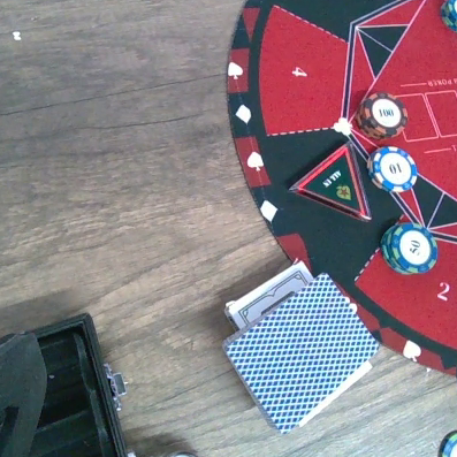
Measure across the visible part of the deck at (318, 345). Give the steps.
True size ≈ 8.6 cm
Opposite edges: (250, 393), (358, 318)
Apparent size = √((358 - 250)² + (393 - 318)²) = 131 px
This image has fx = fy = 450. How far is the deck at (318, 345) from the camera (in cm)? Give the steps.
Distance = focal length · true size / apparent size = 450 · 8.6 / 131 = 29.5 cm
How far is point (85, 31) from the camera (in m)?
0.37
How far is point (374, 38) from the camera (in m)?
0.43
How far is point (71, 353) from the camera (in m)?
0.27
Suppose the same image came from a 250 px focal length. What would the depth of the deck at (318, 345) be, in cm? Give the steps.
Distance = focal length · true size / apparent size = 250 · 8.6 / 131 = 16.4 cm
